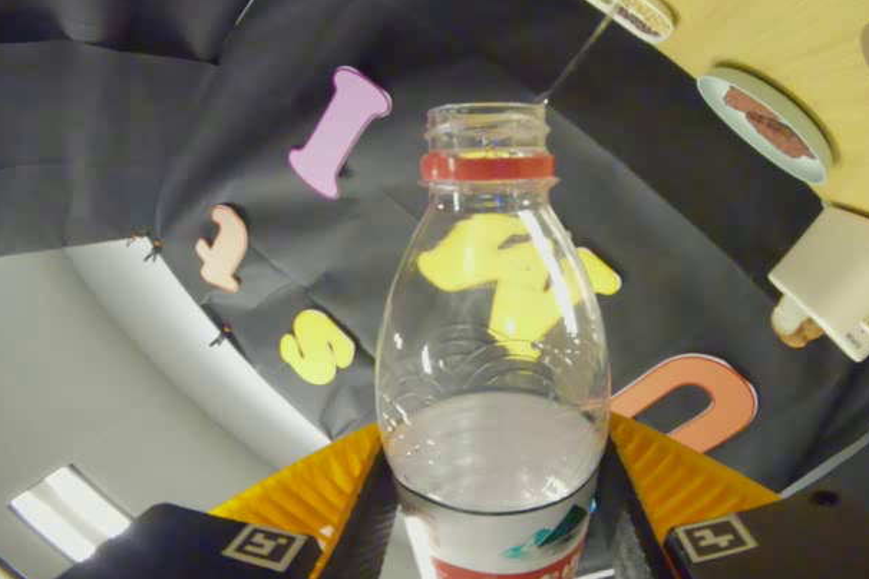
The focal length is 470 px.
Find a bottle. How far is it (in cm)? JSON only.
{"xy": [491, 369], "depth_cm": 9.9}
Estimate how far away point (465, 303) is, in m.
0.100
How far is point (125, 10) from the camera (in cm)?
68.0
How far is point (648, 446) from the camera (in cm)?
10.9
